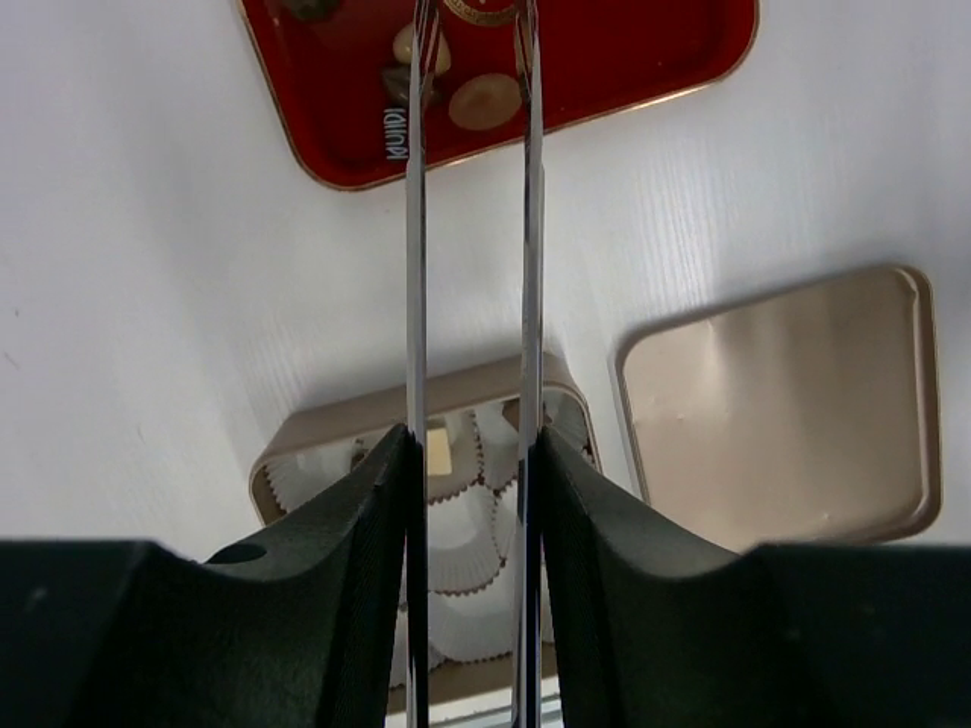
**Question:** If I crop the image to keep only what lies right of the gripper, will the lid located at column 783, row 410 still be in the crop?
**Answer:** yes

**Question:** Which vertical edge of the picture, left or right, is nearest to the lid?
**Answer:** right

